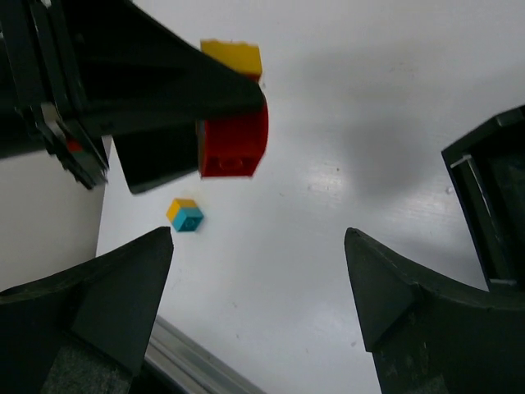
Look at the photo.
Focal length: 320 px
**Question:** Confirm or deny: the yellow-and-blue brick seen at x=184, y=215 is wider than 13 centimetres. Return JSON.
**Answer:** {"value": false}

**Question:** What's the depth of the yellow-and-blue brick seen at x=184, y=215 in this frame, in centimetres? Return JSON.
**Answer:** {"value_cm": 44.5}

